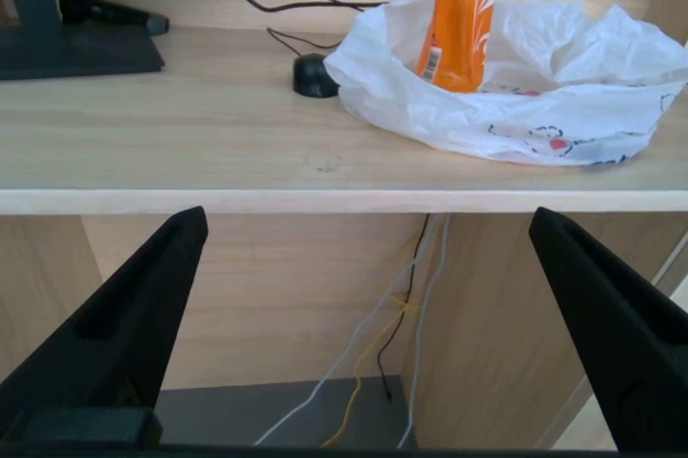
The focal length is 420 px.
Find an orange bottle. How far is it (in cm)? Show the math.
Pixel: (452, 51)
Opposite edges: (428, 39), (486, 47)
Apparent span = √((486 - 428)² + (47 - 39)²) = 59 px
Real span ≈ 5.6 cm
Depth = focal length × real span / apparent span = 420 × 5.6 / 59 = 39.9 cm
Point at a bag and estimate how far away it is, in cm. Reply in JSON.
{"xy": [591, 125], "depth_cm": 32.9}
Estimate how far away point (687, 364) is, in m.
0.076
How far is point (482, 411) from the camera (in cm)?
75.3
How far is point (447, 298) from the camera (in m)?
0.865
